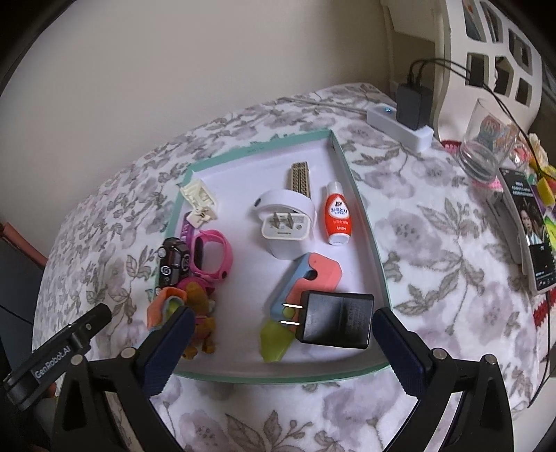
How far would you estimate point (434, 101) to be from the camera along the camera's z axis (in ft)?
0.740

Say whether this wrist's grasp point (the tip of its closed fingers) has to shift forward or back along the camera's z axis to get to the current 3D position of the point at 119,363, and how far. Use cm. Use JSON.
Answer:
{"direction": "back", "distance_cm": 7.7}

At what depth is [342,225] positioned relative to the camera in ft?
0.646

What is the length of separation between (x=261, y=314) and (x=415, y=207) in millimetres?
206

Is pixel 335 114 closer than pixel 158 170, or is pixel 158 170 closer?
pixel 335 114

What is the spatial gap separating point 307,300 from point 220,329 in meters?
0.106

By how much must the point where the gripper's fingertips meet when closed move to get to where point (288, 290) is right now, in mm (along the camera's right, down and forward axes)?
(4, 2, 51)

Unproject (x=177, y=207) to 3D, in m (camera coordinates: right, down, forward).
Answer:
(-0.147, -0.052, 0.271)

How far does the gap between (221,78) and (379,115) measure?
0.378m

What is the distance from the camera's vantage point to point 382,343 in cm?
9.1

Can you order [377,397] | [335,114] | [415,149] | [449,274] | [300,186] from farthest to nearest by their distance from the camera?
[335,114], [415,149], [300,186], [449,274], [377,397]

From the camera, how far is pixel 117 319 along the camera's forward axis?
0.237 m

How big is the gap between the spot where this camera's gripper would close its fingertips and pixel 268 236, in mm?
72

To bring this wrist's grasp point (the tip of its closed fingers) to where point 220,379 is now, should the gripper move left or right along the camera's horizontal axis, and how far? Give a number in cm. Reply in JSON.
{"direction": "left", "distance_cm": 5.2}

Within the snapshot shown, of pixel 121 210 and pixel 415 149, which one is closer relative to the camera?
pixel 415 149

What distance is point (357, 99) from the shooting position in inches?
14.31

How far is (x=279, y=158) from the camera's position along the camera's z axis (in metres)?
0.302

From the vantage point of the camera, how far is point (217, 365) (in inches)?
7.03

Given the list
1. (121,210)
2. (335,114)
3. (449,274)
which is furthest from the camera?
(121,210)

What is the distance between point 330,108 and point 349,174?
0.772 ft

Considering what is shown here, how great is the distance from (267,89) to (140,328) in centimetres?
55.4

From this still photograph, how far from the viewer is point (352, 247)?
0.205 metres

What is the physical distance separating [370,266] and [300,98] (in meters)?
0.427

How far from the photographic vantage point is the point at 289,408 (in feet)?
0.477

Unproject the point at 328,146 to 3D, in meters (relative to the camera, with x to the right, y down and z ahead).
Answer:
(0.068, -0.146, 0.290)

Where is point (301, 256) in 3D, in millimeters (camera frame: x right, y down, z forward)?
(18, 11, 203)

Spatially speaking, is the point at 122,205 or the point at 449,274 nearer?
the point at 449,274
